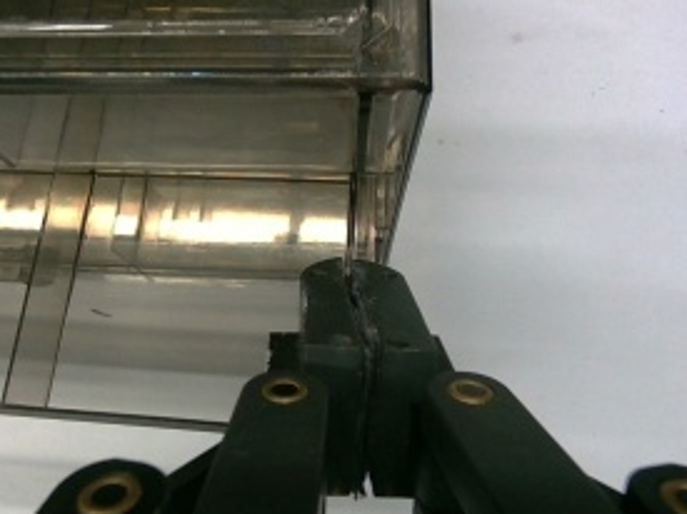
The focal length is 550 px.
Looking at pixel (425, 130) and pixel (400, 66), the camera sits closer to pixel (400, 66).
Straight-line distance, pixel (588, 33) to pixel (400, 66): 15.7 centimeters.
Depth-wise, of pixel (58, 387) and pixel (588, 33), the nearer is pixel (58, 387).
